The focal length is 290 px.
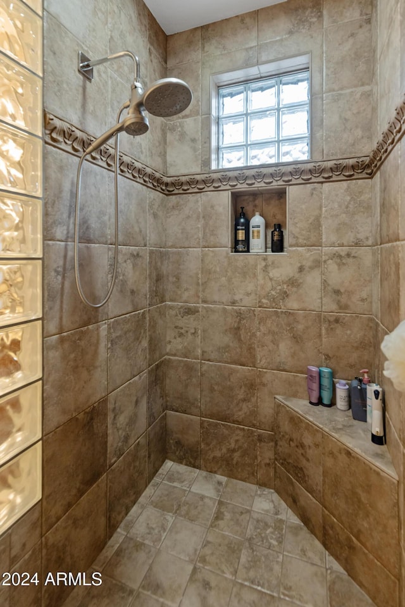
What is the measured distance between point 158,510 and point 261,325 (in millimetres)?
1084

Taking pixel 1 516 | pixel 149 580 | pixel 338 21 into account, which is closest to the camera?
pixel 1 516

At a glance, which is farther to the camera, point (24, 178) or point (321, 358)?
point (321, 358)

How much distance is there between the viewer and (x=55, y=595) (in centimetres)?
102

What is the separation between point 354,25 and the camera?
139cm

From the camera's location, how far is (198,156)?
1682 millimetres

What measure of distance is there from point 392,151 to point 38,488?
1.72 m

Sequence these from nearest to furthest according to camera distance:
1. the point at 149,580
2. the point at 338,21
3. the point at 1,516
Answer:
1. the point at 1,516
2. the point at 149,580
3. the point at 338,21

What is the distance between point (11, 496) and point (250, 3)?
94.1 inches

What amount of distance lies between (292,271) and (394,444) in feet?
2.84

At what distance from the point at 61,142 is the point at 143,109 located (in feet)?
1.00

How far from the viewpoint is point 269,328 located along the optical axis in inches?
62.7

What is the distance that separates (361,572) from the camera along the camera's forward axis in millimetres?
1110

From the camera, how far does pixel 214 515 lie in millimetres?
1432

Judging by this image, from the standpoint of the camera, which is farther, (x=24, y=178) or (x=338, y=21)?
(x=338, y=21)

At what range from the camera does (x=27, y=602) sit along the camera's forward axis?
910 mm

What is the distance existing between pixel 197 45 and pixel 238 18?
0.84 ft

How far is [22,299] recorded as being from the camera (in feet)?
2.98

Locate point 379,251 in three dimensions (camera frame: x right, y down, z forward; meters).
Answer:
(0.79, -0.23, 1.29)

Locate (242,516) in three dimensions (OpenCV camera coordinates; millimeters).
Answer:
(195, 1051, 1429)

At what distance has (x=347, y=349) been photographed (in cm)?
147

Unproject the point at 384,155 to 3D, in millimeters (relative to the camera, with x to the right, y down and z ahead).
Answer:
(747, -608, 1189)
